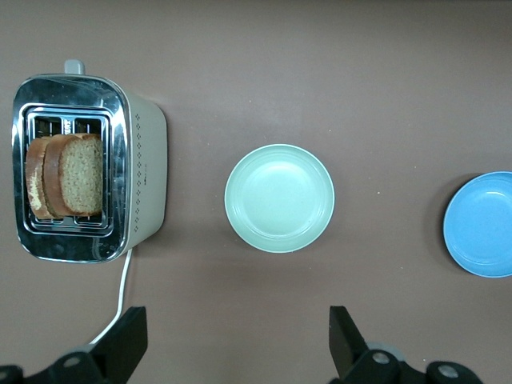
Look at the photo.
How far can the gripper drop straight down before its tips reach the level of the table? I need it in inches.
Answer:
17
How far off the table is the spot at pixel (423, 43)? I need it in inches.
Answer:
0
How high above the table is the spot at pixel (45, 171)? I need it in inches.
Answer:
9
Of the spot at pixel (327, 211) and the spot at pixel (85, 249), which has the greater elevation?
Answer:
spot at pixel (85, 249)
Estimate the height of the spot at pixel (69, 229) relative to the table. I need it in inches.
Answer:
7
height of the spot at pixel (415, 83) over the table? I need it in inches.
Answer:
0
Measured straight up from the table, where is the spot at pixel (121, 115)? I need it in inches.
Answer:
7
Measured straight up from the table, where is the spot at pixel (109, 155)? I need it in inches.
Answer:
7
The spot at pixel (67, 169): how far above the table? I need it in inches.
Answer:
9
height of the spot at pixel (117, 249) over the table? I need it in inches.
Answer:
7
